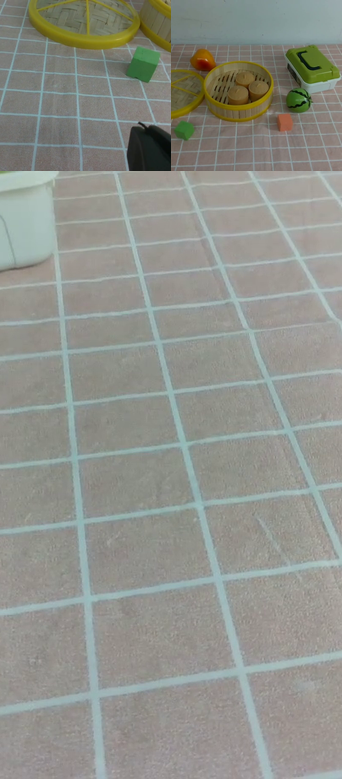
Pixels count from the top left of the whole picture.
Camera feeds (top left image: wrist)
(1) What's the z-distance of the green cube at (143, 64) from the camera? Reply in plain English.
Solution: I'd say 31.8 cm.
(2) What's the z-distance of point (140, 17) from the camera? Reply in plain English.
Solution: I'd say 45.4 cm.
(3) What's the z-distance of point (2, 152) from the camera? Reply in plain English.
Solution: I'd say 21.3 cm.
